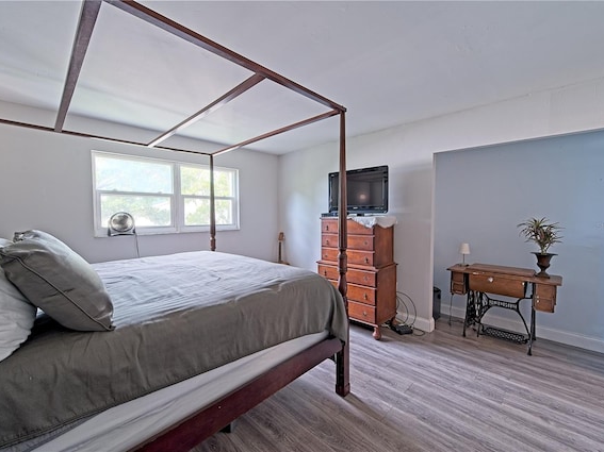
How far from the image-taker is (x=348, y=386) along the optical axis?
2056 millimetres

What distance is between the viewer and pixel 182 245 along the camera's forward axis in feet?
12.2

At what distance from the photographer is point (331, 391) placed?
206 cm

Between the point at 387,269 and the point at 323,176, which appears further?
the point at 323,176

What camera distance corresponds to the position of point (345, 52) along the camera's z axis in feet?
6.00

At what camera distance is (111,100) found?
2.48m

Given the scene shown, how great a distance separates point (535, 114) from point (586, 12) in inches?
44.5

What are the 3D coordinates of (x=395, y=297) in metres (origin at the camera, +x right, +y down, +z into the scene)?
(1.11, 0.85, 3.28)

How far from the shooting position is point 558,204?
2.91 metres

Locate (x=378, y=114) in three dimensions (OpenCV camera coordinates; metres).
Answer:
(0.82, -1.20, 2.95)

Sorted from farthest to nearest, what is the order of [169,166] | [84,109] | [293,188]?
[293,188]
[169,166]
[84,109]

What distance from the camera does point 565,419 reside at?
1.79 m

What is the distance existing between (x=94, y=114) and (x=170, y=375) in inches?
117

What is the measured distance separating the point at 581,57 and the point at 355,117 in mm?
1724

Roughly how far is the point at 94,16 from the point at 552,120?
3.23m

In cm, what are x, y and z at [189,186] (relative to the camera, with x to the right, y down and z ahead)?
(-163, -56, 386)

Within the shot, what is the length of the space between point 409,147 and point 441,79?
3.56ft

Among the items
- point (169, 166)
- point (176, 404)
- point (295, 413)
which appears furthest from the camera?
point (169, 166)

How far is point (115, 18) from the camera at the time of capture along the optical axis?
146cm

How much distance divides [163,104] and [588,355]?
15.1 ft

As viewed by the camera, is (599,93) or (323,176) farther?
(323,176)

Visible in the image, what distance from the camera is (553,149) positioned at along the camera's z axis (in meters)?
2.92

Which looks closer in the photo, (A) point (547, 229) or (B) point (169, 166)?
(A) point (547, 229)
